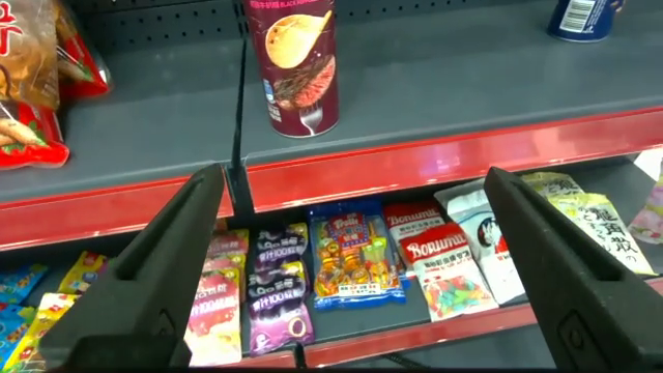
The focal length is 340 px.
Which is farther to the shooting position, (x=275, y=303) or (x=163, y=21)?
(x=275, y=303)

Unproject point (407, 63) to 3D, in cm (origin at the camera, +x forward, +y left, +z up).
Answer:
(39.5, -9.2, 15.0)

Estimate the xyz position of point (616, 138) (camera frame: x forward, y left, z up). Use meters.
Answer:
(0.308, -0.263, 0.050)

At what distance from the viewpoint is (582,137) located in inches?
11.97

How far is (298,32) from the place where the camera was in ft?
0.795

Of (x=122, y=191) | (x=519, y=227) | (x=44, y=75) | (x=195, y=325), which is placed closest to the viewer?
(x=519, y=227)

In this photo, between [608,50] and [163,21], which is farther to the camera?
[163,21]

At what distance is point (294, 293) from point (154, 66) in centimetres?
42.6

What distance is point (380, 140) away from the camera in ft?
0.952

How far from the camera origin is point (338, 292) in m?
0.604

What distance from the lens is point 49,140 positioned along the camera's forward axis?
0.309m

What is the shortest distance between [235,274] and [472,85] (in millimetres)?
504

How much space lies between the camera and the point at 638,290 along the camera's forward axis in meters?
0.074

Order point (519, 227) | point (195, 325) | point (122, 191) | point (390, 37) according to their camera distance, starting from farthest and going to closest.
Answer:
point (195, 325), point (390, 37), point (122, 191), point (519, 227)

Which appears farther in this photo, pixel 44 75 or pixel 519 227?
pixel 44 75

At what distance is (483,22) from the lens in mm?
472

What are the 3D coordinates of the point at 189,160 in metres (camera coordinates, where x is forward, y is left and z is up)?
(0.290, 0.119, 0.028)

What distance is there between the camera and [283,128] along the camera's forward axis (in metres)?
0.300

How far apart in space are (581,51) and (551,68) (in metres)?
0.065

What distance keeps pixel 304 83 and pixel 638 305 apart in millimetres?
241

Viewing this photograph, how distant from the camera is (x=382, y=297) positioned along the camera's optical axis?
0.600 meters

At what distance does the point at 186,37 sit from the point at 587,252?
54.1 centimetres

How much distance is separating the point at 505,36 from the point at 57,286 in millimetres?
904
